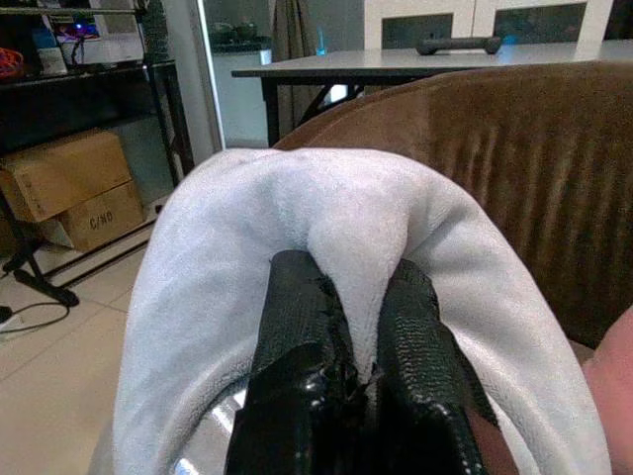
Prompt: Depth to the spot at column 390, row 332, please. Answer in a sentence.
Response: I'd estimate 0.062 metres.

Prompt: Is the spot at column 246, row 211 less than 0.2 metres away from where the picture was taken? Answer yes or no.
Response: Yes

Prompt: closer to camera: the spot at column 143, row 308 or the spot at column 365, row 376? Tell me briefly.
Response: Going with the spot at column 365, row 376.

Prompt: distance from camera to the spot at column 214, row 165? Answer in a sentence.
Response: The depth is 0.132 metres.

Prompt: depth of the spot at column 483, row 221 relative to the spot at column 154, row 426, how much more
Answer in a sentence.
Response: The spot at column 483, row 221 sits 0.031 metres further back.

